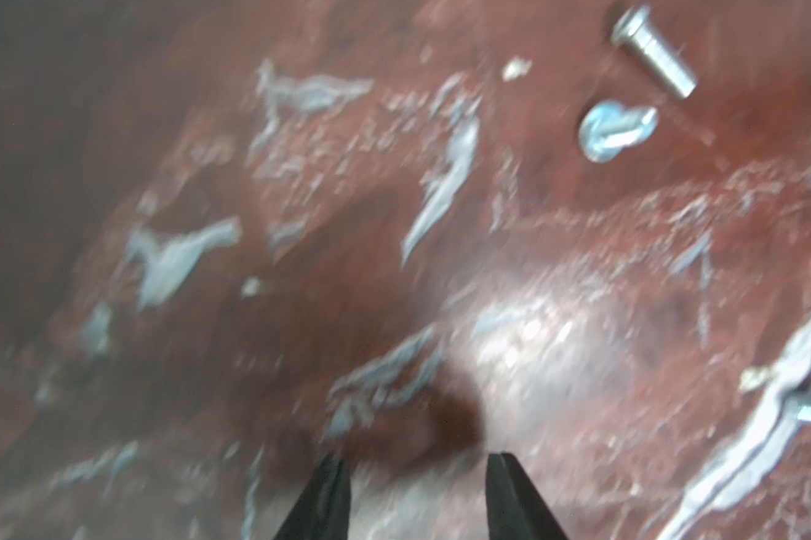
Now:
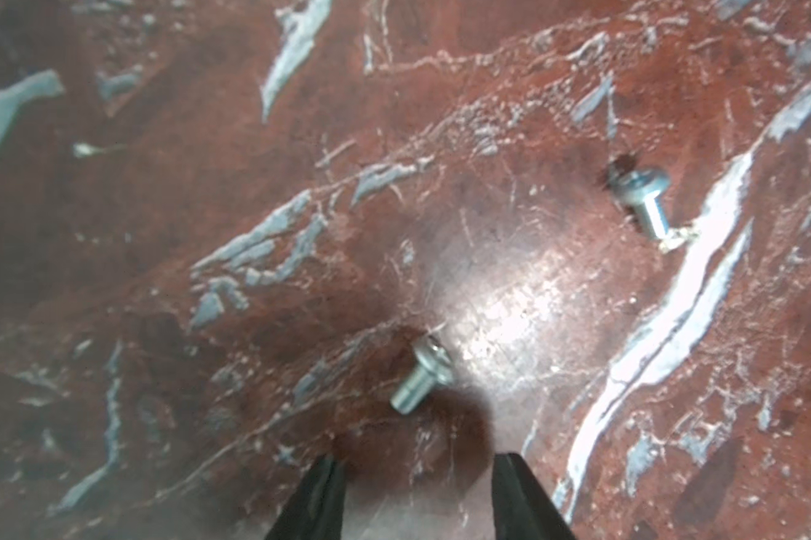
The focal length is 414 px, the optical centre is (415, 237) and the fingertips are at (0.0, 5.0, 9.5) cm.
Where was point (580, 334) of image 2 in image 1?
[661, 461]
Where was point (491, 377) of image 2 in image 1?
[577, 496]
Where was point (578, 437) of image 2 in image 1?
out of view
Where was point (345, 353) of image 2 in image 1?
[450, 469]
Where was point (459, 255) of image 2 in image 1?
[557, 388]
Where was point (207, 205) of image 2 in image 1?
[346, 337]
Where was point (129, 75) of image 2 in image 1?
[293, 229]
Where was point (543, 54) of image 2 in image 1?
[647, 217]
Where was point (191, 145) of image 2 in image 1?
[338, 287]
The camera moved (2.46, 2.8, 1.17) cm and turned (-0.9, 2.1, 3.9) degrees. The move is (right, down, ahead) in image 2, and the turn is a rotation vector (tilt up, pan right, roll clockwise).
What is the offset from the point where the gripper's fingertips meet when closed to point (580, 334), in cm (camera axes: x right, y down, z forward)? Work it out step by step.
In image 1: (661, 461)
Lens distortion: small, but non-square pixels can throw off triangulation
Estimated depth ≈ 10.3 cm
Right of the camera = (x - centre x) * depth / focal length = (580 - 415) * 10.3 / 414 = 4.1 cm
Down from the camera = (y - centre y) * depth / focal length = (334 - 237) * 10.3 / 414 = 2.4 cm
Offset = (right, down, depth) - fingertips = (4.1, 2.4, 10.3) - (0.0, 5.0, 9.5) = (4.1, -2.6, 0.8) cm
Would closing now pinch that exact spot? no
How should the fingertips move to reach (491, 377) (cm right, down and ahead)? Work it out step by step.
In image 1: (577, 496)
Lens distortion: small, but non-square pixels can throw off triangulation
Estimated depth ≈ 10.1 cm
Right of the camera ≈ 1.9 cm
Down from the camera ≈ 3.2 cm
Offset = (right, down, depth) - fingertips = (1.9, 3.2, 10.1) - (0.0, 5.0, 9.5) = (1.9, -1.8, 0.6) cm
Would closing now pinch that exact spot? maybe
